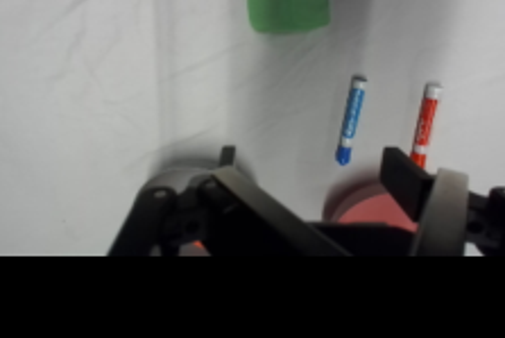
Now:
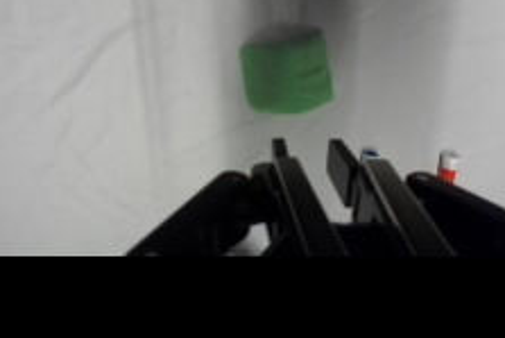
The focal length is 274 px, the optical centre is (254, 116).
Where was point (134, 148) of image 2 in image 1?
[143, 62]
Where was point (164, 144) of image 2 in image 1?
[171, 59]
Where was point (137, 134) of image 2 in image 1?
[146, 49]
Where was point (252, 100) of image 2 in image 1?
[255, 18]
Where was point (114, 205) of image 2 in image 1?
[121, 116]
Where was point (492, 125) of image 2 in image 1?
[476, 59]
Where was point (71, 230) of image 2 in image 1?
[81, 139]
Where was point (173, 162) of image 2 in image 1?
[178, 77]
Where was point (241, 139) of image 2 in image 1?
[242, 59]
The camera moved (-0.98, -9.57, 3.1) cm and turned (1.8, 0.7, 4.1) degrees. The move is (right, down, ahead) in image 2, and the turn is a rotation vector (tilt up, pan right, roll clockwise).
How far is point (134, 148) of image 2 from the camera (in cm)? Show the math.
In image 1: (143, 62)
Lens distortion: small
With the camera's turn undone = (143, 62) rotated by (-1.8, -0.7, -4.1) degrees = (136, 79)
Disparity in y = 79 - 148 = -69 px
Pixels from centre = 79 - 116 = -37 px
Depth = (focal length · move down - pixels from centre · move ahead) / disparity = (274 · (-9.57) - (-37) · 3.1) / (-69) = (-2622.18 - (-114.7)) / (-69) = -2507.48 / (-69) = 36.3 cm
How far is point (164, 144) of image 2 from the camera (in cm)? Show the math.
In image 1: (171, 59)
Lens distortion: small
With the camera's turn undone = (171, 59) rotated by (-1.8, -0.7, -4.1) degrees = (164, 74)
Disparity in y = 74 - 144 = -70 px
Pixels from centre = 74 - 116 = -42 px
Depth = (focal length · move down - pixels from centre · move ahead) / disparity = (274 · (-9.57) - (-42) · 3.1) / (-70) = (-2622.18 - (-130.2)) / (-70) = -2491.98 / (-70) = 35.6 cm
